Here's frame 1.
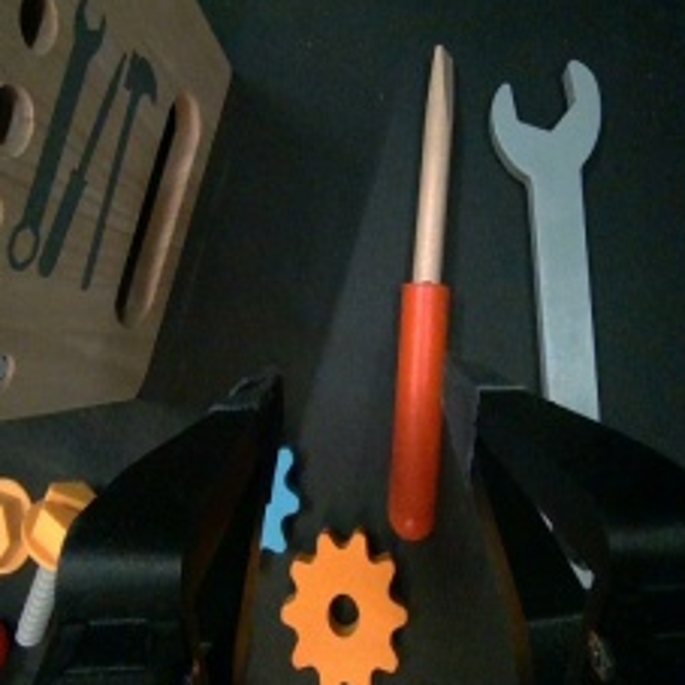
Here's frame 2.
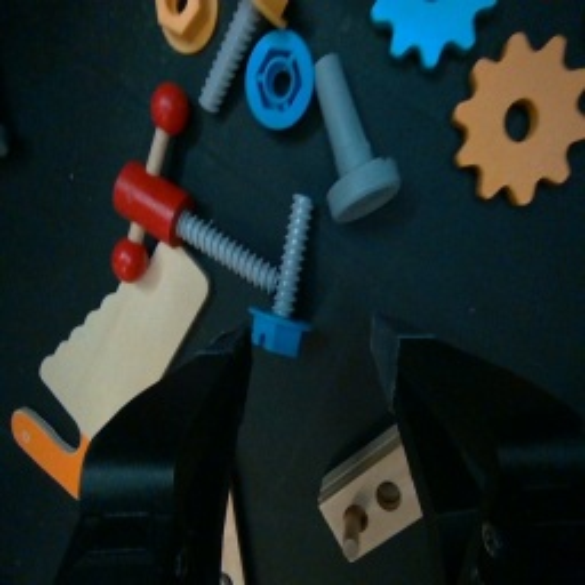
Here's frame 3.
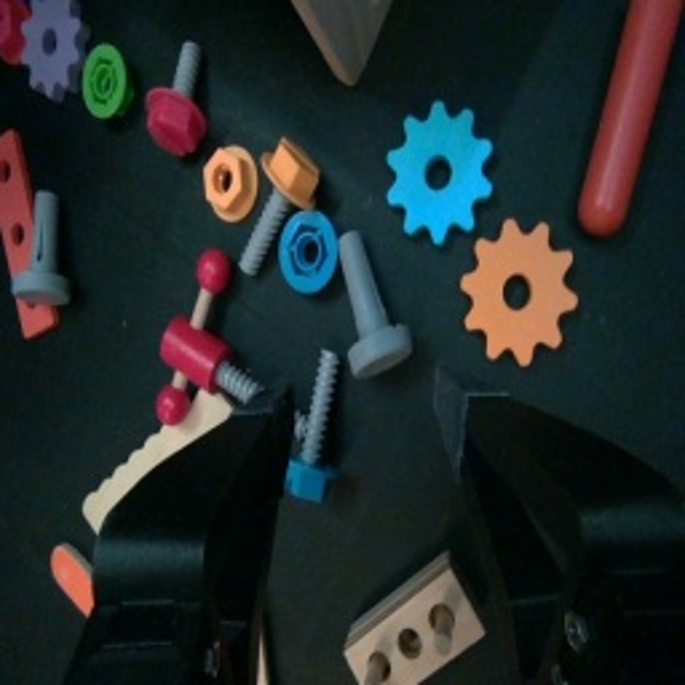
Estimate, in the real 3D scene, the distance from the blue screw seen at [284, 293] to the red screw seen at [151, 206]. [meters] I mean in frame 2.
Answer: 0.078 m.
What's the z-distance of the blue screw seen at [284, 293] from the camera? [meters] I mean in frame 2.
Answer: 0.178 m.
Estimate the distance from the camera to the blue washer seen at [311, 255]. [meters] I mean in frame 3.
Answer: 0.235 m.
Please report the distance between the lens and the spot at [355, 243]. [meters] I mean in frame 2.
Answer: 0.183 m.
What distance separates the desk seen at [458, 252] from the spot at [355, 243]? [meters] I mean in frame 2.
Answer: 0.049 m.
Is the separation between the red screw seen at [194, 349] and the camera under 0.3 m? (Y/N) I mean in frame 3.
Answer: Y.
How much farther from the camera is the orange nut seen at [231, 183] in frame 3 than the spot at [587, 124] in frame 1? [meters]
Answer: 0.069 m.
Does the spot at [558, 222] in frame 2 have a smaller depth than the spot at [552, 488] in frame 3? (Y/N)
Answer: N.
